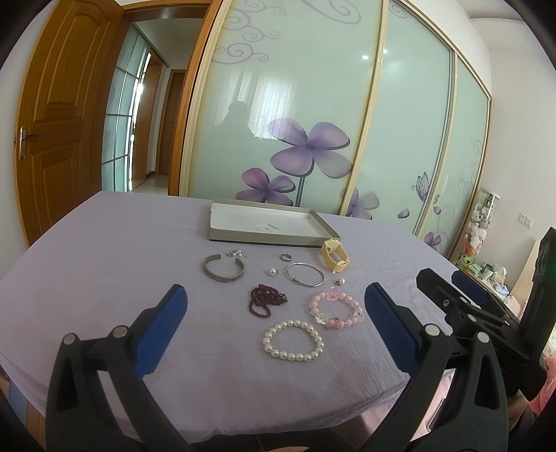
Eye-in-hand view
Operator: For this image, determine the depth of the spot at <161, 334>. Answer in centimeters.
Robot: 7.5 centimetres
Operator: Tell me if the spot at <393, 69> is farther away than the spot at <303, 323>. Answer yes or no.
Robot: yes
Operator: i need the depth for the spot at <127, 156>
Answer in centimeters.
Robot: 220.2 centimetres
Operator: Camera-to-spot at <350, 154> range in centimeters?
Robot: 101.7 centimetres
Operator: For this photo, is the spot at <161, 220> or the spot at <290, 200> closer to the camera?
Robot: the spot at <161, 220>
Operator: Could you tell me how far apart the spot at <303, 323> and the spot at <393, 69> really are in centimeters?
Robot: 137.0 centimetres
Operator: what is distance between the spot at <161, 220> and the spot at <161, 334>
Answer in centimeters.
Robot: 41.8 centimetres
